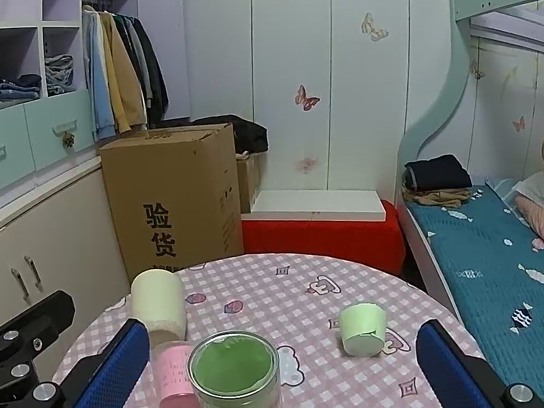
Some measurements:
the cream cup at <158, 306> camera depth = 38.7 centimetres
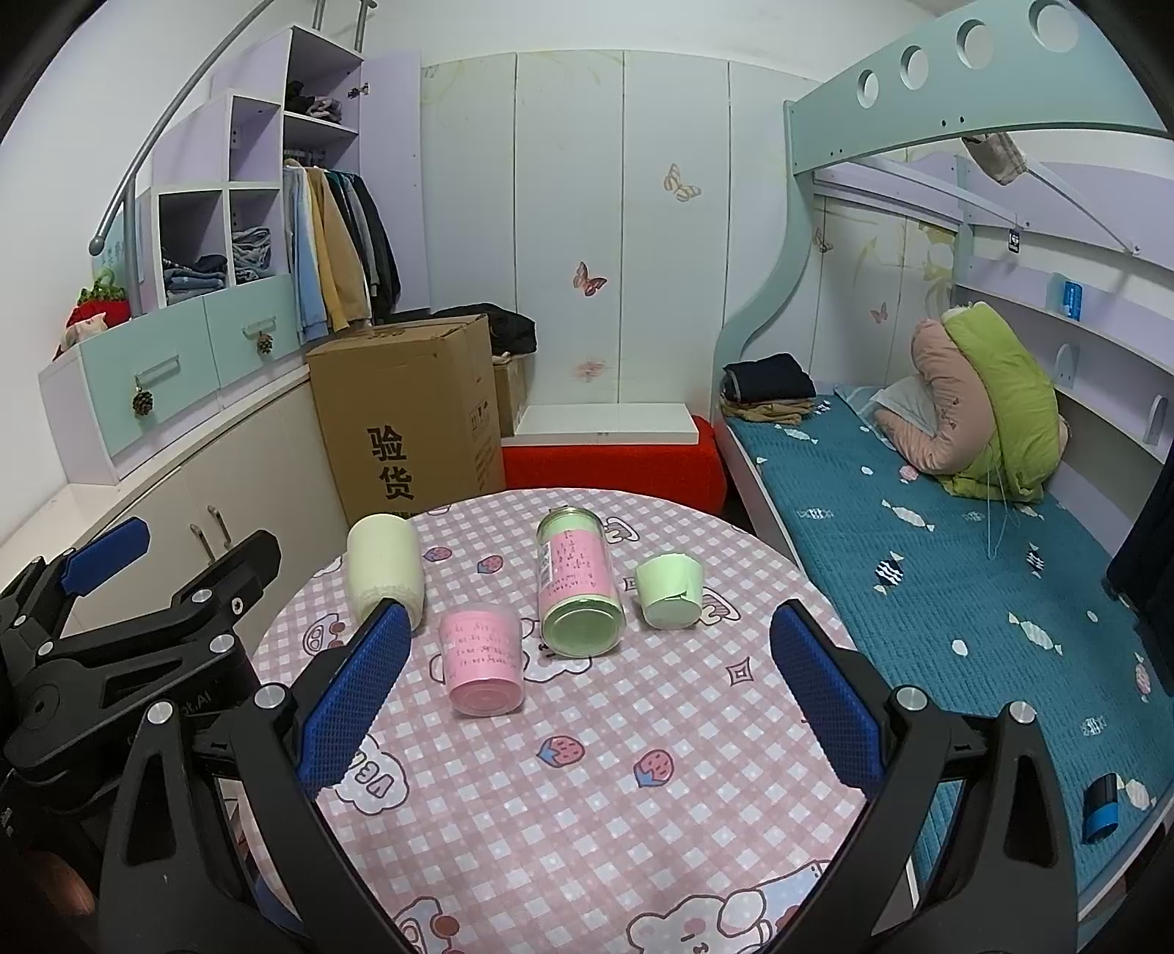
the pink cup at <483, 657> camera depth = 29.3 centimetres
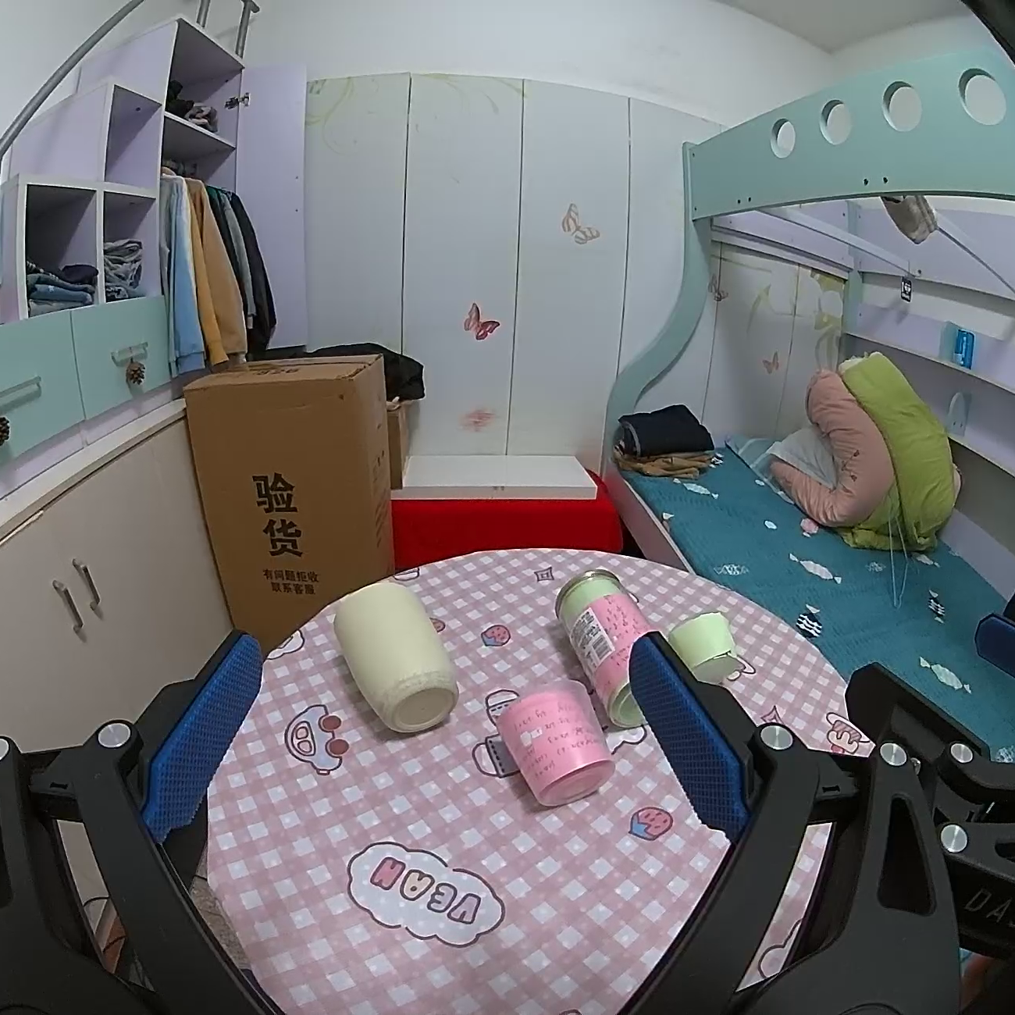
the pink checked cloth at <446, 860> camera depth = 23.7 centimetres
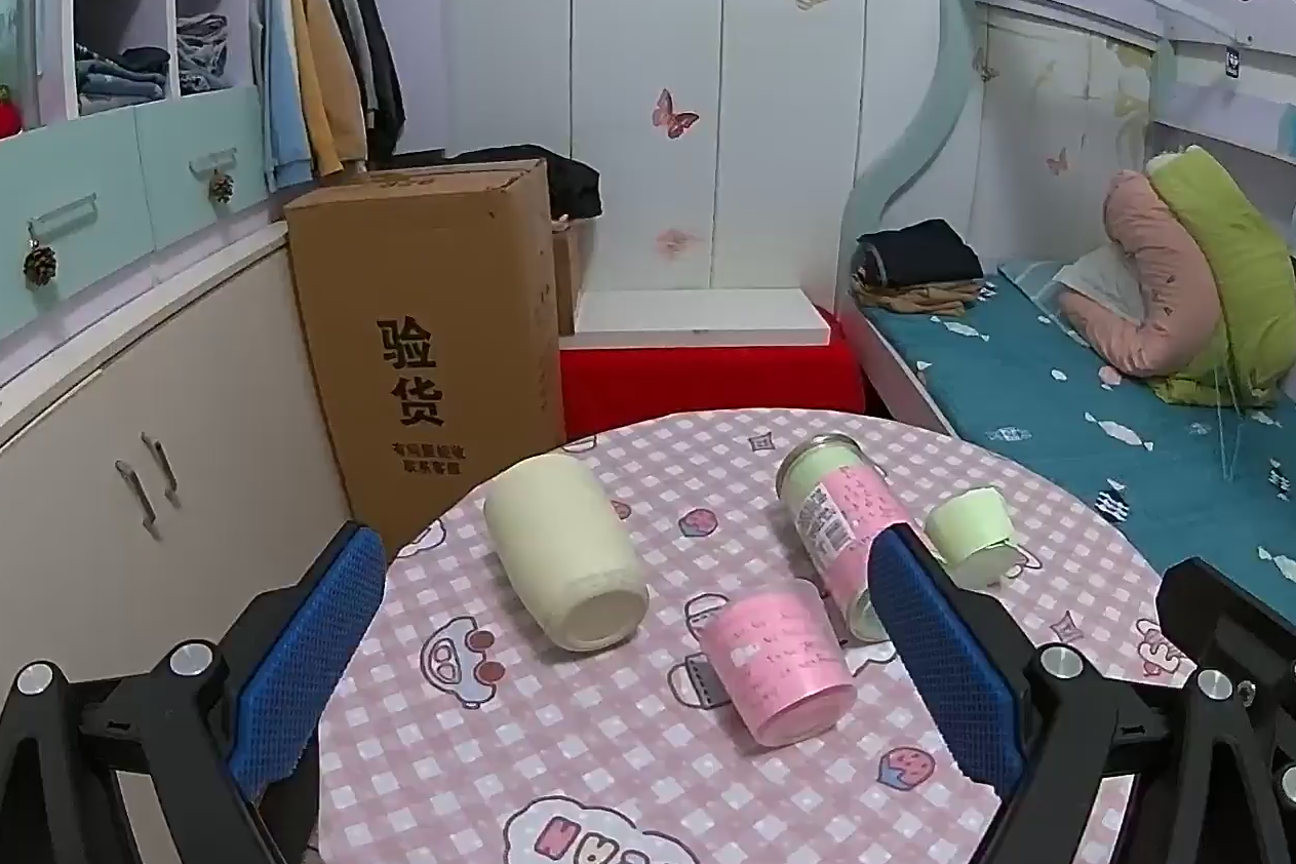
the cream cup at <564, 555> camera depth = 32.0 centimetres
